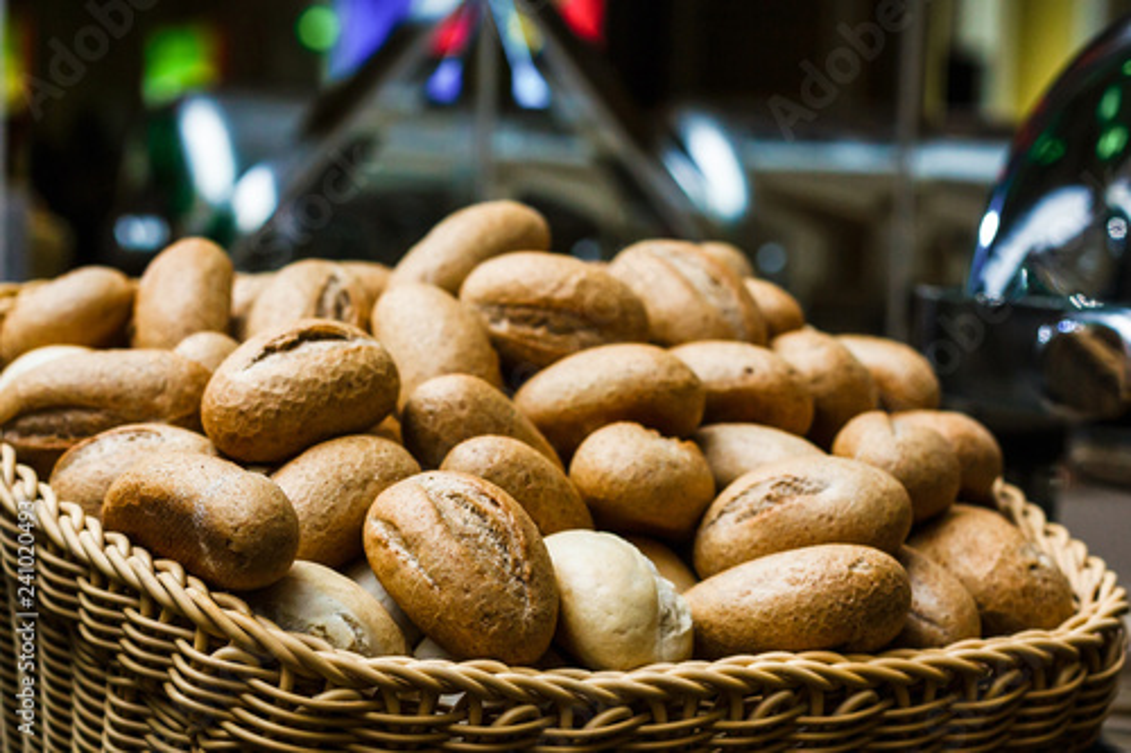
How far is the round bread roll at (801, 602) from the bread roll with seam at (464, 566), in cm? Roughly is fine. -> About 16 cm.
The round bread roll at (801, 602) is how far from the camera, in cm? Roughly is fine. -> About 83 cm.
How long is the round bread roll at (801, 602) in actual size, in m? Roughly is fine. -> About 0.10 m.
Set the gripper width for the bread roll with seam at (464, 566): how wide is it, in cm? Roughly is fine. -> About 7 cm.
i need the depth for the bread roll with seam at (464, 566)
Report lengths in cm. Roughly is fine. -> About 80 cm.
